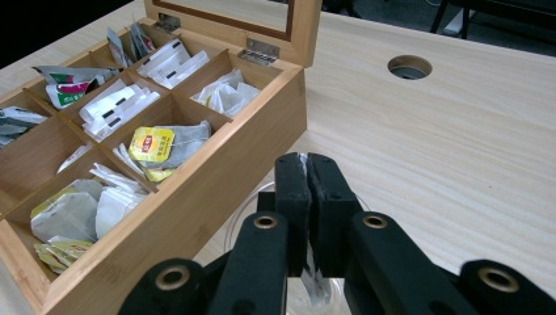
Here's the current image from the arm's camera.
Question: From this photo, how wide is the hinge located at column 261, row 53? Use a full sentence.
Answer: The physical width of the hinge located at column 261, row 53 comes out to 19 millimeters.

Question: Tell me which of the hinge located at column 261, row 53 and the box sits nearer to the lens. Use a full sentence.
Answer: Of the hinge located at column 261, row 53 and the box, the one in front from the camera's view is the box.

Question: In the actual world, the box located at column 164, row 231 is how far from the hinge located at column 261, row 53? Use a full sentence.
Answer: As the crow flies, the box located at column 164, row 231 to the hinge located at column 261, row 53 is 171 millimeters.

